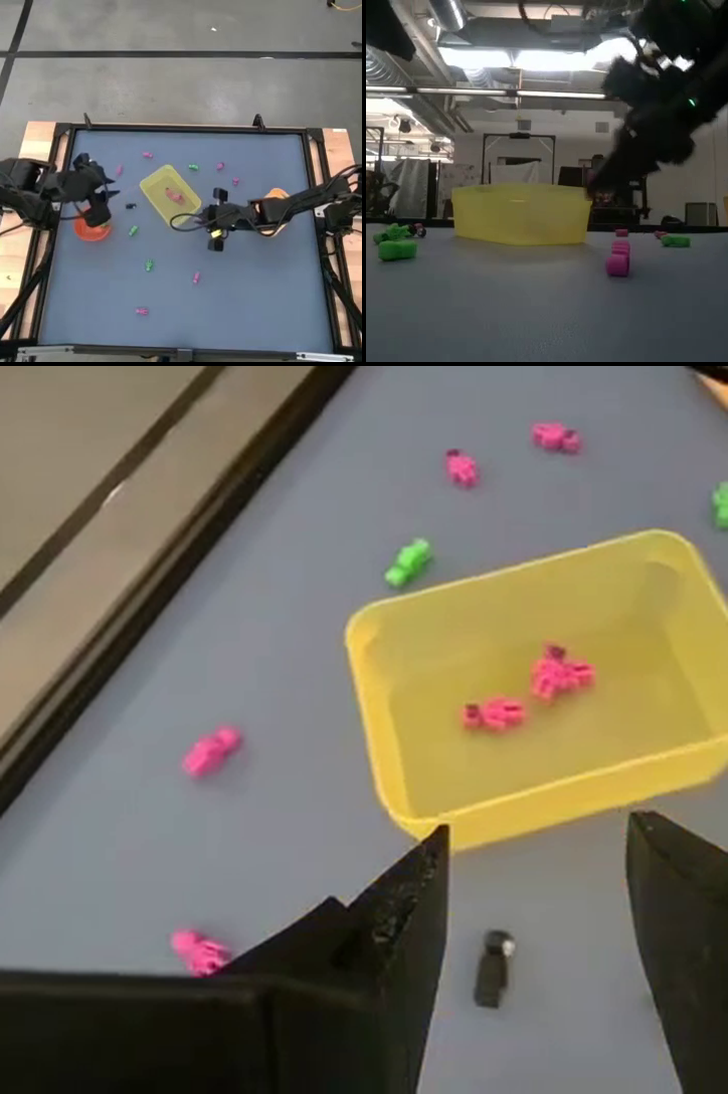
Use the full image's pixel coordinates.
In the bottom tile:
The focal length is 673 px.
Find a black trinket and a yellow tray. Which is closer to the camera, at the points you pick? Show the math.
Black trinket: at (497, 962), depth ≈ 31.0 cm
Yellow tray: at (559, 691), depth ≈ 38.5 cm
Depths: 31.0 < 38.5
Closer to the camera: black trinket
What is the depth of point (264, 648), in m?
0.428
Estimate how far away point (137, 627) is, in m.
0.438
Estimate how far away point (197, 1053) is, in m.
0.036
